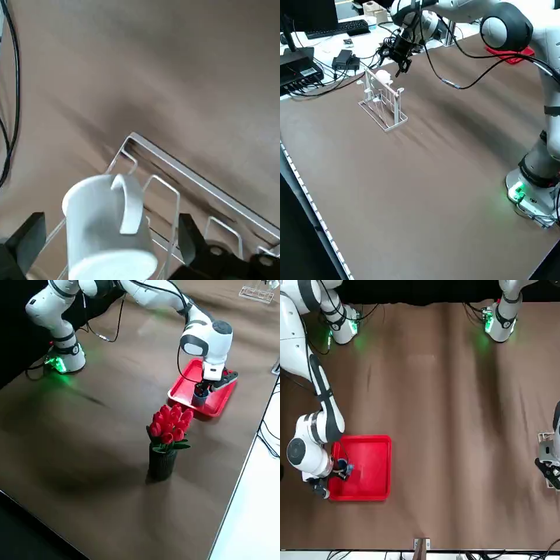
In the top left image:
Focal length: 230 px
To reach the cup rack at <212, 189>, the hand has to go right.
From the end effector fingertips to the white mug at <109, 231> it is 1.1 cm.
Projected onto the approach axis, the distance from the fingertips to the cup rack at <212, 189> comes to 11.1 cm.
